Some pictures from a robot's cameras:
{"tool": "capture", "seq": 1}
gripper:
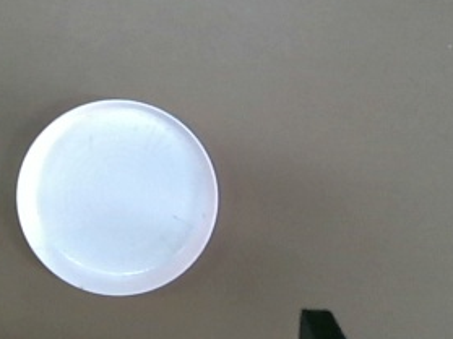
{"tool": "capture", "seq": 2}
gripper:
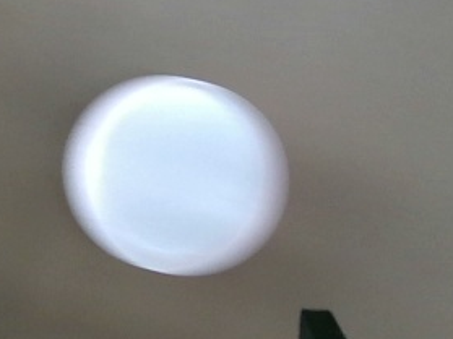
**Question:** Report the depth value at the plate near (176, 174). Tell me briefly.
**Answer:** 59.4 cm.

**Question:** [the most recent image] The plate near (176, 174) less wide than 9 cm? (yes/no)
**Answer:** No

